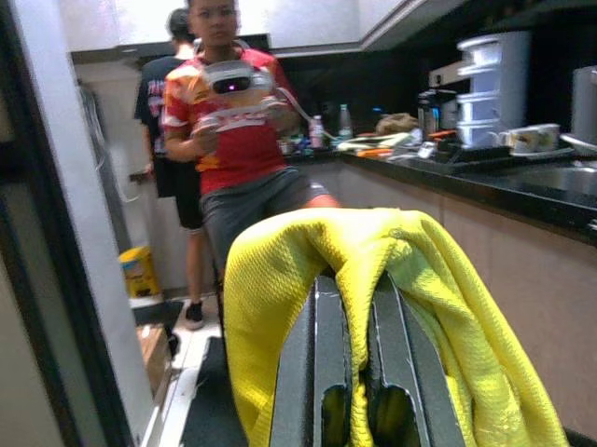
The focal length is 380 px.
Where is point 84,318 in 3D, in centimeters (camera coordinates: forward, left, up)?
(88.5, 51.2, -22.7)

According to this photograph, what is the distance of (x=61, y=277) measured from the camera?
849mm

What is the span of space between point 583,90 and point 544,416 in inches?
43.99

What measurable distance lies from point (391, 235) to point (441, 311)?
0.026m

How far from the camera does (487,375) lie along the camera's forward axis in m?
0.105

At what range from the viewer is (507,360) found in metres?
0.109

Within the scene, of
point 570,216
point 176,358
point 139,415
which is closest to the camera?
point 570,216

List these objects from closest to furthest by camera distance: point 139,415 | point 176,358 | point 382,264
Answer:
point 382,264, point 139,415, point 176,358

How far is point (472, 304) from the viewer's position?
109 mm

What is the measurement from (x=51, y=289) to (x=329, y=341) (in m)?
0.965

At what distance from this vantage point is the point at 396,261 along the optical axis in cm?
9.5

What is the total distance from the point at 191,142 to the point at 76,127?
319 millimetres

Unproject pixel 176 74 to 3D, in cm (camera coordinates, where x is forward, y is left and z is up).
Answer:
(119.6, 39.9, 46.5)

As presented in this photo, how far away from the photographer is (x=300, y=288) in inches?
4.14

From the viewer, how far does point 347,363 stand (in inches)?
2.81

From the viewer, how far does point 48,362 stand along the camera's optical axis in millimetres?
769

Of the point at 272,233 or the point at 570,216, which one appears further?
the point at 570,216

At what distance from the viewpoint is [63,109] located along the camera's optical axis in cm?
89.2

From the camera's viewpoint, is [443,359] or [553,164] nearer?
[443,359]

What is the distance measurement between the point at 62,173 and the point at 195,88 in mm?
494

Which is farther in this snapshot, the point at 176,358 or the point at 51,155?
the point at 176,358

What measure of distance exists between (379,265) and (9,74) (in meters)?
0.934

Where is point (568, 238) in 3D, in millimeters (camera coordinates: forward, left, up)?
(640, -446, -28)
